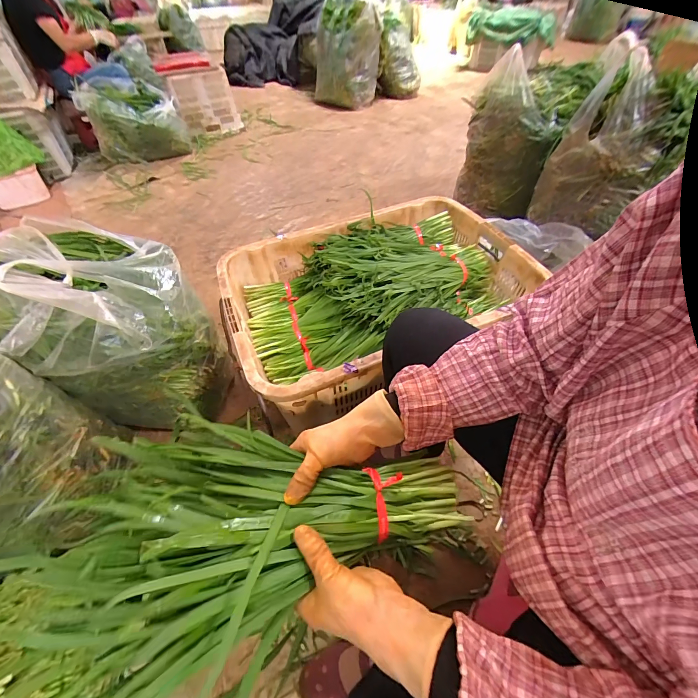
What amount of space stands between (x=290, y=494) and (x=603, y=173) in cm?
108.9

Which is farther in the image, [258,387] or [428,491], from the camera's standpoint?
[258,387]

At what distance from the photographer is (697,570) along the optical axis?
18.8 centimetres

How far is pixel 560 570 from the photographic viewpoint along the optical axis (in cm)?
29.2

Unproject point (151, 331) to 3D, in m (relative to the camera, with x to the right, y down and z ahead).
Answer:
(-0.405, -0.036, 0.653)

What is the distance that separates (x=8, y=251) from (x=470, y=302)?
1.050 m

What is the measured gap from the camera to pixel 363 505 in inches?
14.31

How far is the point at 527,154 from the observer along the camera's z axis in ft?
3.750

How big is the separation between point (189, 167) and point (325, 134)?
880mm

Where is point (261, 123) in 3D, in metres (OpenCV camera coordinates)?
(-0.624, -1.606, 2.262)

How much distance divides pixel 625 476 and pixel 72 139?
297.8 cm

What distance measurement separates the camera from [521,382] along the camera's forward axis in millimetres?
350

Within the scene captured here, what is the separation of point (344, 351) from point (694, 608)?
566mm

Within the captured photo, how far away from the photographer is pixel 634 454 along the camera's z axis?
0.190 meters

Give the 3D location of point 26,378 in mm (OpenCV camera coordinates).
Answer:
(-593, 55, 585)

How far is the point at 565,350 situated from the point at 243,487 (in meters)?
0.372

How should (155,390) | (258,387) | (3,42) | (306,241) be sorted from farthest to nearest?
(3,42) → (306,241) → (155,390) → (258,387)

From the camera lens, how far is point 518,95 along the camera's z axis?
3.368ft

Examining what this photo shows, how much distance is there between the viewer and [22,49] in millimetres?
1584

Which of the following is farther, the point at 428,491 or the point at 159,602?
the point at 428,491

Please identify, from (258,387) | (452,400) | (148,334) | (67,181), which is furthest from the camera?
(67,181)

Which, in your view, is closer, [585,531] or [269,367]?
[585,531]

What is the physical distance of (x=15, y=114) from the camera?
5.067 ft
